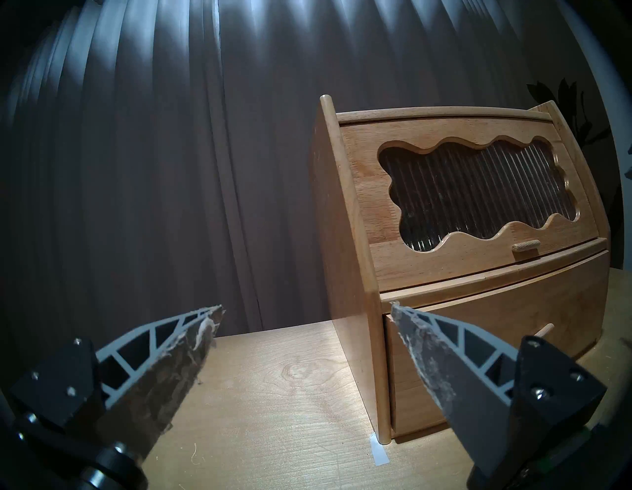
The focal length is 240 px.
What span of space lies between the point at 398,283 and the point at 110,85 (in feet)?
5.21

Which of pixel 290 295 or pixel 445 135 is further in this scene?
pixel 290 295

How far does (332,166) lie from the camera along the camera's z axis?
262 millimetres

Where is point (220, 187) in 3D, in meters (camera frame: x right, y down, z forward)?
(-0.401, -0.243, 1.021)

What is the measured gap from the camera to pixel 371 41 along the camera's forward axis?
1.13 m

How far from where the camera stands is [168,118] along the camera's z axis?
1.00 m

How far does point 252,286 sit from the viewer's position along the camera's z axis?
102.6 cm

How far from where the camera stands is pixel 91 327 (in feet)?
3.14

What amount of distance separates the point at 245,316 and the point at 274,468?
848 mm

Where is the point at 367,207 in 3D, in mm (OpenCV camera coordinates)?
(56, -37, 245)

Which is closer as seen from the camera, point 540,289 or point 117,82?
point 540,289

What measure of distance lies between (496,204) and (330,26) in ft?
4.55

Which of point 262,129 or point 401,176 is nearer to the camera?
point 401,176

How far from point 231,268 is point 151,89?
950 millimetres

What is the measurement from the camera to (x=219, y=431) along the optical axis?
0.28 m

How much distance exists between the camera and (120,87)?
3.208 ft

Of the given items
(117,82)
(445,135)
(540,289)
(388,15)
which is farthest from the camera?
(388,15)

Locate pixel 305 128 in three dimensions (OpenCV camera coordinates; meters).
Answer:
(-0.031, -0.528, 1.073)

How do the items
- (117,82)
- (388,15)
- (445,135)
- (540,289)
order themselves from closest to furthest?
(540,289) → (445,135) → (117,82) → (388,15)

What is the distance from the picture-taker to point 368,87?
1.11 m

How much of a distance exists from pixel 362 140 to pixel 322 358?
1.221ft

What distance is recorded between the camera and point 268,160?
104.9 cm

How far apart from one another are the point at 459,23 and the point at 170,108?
1.79 meters
